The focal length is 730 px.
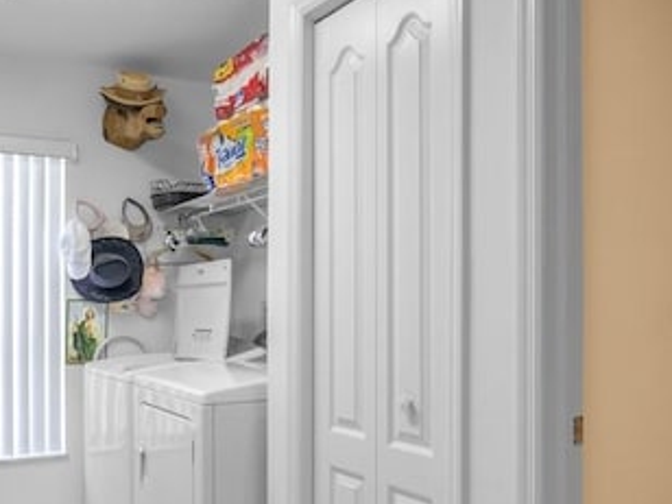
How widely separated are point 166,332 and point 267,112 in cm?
168

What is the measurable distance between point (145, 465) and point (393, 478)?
124 centimetres

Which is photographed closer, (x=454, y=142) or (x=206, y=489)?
(x=454, y=142)

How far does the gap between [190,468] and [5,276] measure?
6.04 feet

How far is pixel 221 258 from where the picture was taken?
12.6 ft

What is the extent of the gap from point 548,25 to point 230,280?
211 cm

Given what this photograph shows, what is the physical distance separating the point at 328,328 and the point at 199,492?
720 mm

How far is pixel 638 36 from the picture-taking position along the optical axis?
182cm

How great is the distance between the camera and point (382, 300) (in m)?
2.03

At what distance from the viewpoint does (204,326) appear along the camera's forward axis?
3514 mm

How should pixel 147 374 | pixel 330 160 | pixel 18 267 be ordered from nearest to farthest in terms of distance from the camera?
1. pixel 330 160
2. pixel 147 374
3. pixel 18 267

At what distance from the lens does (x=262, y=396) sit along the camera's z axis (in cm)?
249

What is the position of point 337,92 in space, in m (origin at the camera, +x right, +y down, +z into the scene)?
(0.00, -0.48, 2.28)

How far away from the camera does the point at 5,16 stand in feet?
10.5

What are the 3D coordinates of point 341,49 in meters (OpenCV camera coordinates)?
(0.01, -0.61, 2.27)

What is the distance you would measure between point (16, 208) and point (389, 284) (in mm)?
2474

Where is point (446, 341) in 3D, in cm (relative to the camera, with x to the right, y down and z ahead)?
(27, 22, 182)

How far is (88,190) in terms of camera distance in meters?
3.84

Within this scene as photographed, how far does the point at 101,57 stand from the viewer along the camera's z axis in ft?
12.4

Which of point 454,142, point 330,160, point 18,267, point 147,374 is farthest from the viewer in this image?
point 18,267

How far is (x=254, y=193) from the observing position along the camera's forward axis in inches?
121

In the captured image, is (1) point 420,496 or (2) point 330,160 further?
(2) point 330,160

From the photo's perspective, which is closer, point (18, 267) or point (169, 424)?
point (169, 424)
